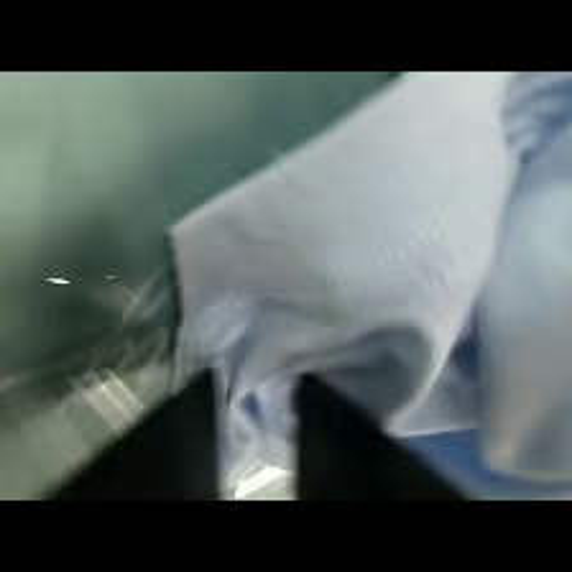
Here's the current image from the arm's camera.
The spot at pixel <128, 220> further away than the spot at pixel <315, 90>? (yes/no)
no
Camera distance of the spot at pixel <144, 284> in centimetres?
15.4
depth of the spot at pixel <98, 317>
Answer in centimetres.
14.9
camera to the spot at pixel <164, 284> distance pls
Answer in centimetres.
15.9
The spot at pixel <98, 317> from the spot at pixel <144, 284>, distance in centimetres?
1.4
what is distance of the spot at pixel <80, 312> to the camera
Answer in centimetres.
14.3
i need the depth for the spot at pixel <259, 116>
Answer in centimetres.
15.5
